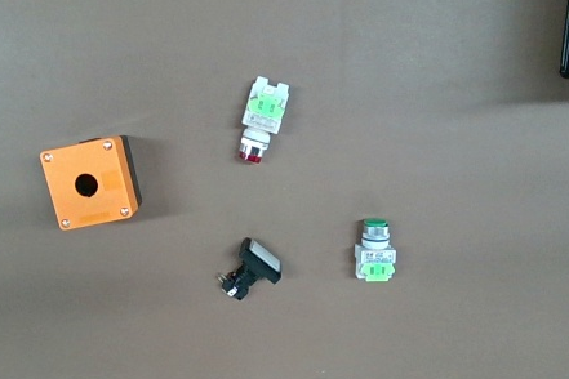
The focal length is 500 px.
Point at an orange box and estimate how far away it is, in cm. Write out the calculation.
Location: (92, 175)
Endpoints: (82, 141), (100, 222)
Span in pixels = sqrt((100 - 82)^2 + (222 - 141)^2) = 83 px
True span: about 7.7 cm
Depth = focal length * true span / span in pixels = 500 * 7.7 / 83 = 46.4 cm
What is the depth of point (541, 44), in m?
0.51
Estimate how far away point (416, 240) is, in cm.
55.0
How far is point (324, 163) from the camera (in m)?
0.53
